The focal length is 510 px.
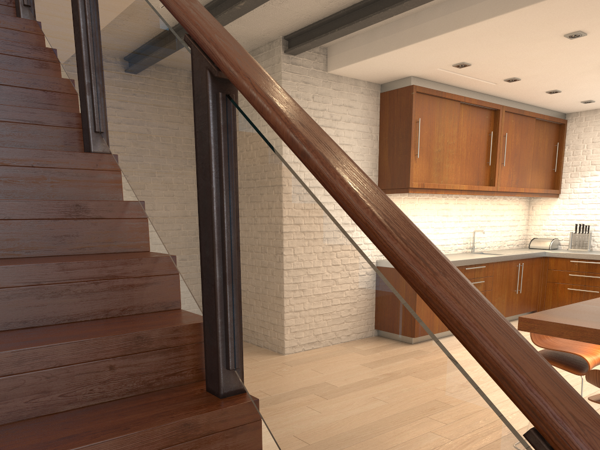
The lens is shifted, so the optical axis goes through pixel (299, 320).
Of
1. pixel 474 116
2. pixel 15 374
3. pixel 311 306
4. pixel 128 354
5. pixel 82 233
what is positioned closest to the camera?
pixel 311 306

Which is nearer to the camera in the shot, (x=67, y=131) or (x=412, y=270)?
(x=412, y=270)

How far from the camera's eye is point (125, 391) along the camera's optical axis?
1.47 metres

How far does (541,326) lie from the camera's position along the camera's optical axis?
2529 mm

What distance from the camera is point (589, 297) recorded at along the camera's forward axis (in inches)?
265

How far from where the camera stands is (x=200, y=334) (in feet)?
5.23

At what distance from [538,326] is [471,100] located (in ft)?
13.8

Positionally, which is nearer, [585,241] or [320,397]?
[320,397]

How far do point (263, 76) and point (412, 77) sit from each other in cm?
461

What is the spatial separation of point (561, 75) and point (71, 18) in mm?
4888

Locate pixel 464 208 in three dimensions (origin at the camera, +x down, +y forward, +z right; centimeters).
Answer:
(-149, 679, 219)

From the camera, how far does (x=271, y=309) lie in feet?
4.16

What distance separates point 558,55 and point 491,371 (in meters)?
4.94

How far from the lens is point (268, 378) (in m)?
1.32

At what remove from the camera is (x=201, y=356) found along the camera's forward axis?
161 cm

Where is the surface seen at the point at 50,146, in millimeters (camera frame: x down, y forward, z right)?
(-730, 2144, -1049)

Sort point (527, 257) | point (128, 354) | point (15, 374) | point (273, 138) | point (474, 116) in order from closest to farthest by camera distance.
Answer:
point (15, 374) < point (128, 354) < point (273, 138) < point (474, 116) < point (527, 257)

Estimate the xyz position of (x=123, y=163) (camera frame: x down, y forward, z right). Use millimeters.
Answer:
(-587, 1910, -658)

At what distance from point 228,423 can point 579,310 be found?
2.20 metres

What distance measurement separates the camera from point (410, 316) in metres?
0.92

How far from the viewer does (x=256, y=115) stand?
5137 mm

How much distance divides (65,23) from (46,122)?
49cm

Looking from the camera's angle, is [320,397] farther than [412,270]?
Yes
